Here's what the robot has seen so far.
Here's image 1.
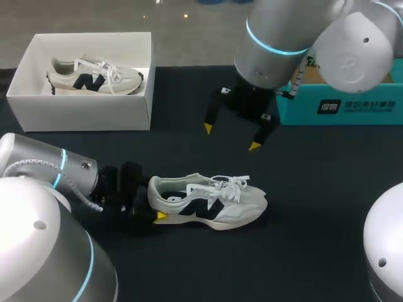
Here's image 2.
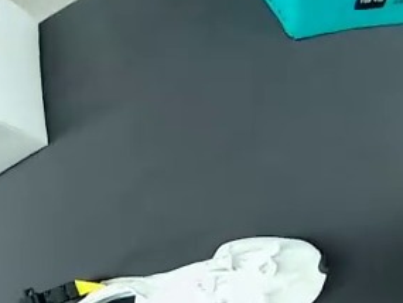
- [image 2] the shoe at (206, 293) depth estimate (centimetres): 25.2
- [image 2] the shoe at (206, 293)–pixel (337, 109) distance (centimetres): 28.4
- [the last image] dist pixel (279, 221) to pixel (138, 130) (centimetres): 22.2
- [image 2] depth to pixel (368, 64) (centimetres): 37.9
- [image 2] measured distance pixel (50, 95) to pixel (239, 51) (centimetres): 31.5
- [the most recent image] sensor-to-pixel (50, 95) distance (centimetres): 46.1
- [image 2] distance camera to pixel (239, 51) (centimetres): 41.5
